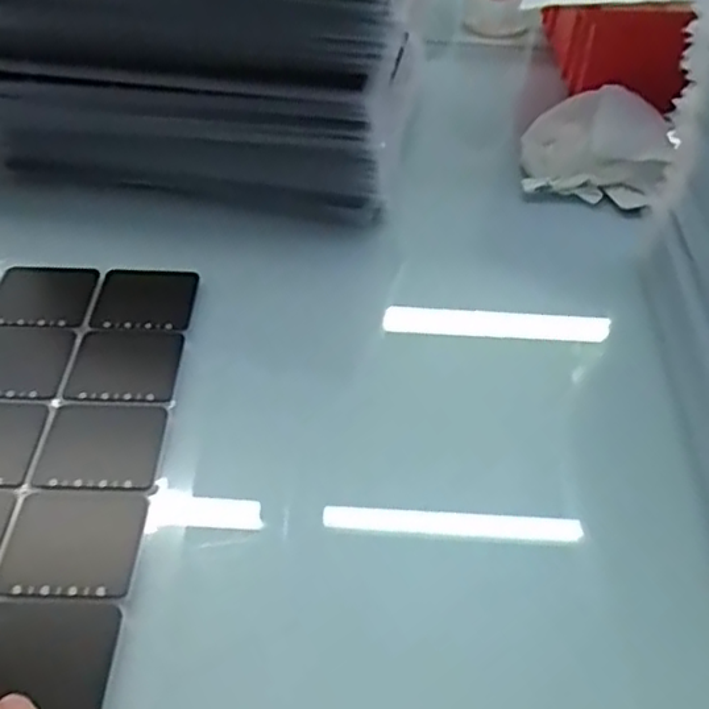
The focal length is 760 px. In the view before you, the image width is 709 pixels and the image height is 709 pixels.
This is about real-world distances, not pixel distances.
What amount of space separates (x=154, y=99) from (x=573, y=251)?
0.967ft

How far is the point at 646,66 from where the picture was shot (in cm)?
55.9

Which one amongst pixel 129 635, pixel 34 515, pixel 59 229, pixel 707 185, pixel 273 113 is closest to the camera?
pixel 129 635

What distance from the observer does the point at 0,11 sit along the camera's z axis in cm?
44.7

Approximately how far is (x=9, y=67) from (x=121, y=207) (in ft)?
0.34

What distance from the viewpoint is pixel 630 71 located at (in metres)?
0.56

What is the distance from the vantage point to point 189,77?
45.2cm

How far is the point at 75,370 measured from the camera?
0.39 meters

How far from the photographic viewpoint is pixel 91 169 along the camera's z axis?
49.3 cm

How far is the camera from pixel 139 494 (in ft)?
1.12

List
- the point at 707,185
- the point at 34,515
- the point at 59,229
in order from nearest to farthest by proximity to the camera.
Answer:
the point at 34,515 → the point at 707,185 → the point at 59,229

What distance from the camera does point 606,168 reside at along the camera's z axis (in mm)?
513

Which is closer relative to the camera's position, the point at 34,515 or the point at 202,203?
the point at 34,515

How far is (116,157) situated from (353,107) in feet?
0.51

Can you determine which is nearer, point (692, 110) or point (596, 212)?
point (692, 110)

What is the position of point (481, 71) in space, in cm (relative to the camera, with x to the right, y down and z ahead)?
(11.8, -26.2, 70.4)

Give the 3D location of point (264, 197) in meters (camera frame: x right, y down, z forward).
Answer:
(-0.058, -0.102, 0.490)

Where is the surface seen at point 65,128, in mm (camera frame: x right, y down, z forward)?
(-179, -140, 470)

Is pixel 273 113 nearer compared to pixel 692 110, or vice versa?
pixel 692 110

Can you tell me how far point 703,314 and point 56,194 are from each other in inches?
15.60

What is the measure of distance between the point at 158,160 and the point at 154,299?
0.336 feet

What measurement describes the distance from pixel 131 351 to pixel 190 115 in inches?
6.03

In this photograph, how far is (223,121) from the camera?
1.477 ft
